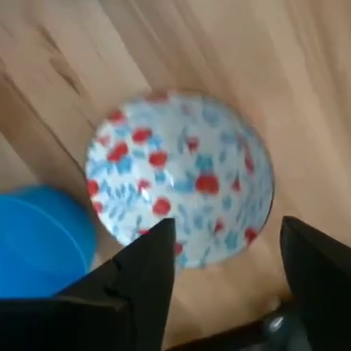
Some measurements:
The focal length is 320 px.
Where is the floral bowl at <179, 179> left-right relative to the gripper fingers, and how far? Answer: Left: 2.3 centimeters.
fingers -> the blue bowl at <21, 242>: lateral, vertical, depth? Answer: Left: 18.4 centimeters, down: 11.0 centimeters, forward: 16.4 centimeters.
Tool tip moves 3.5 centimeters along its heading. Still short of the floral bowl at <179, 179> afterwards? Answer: Yes.
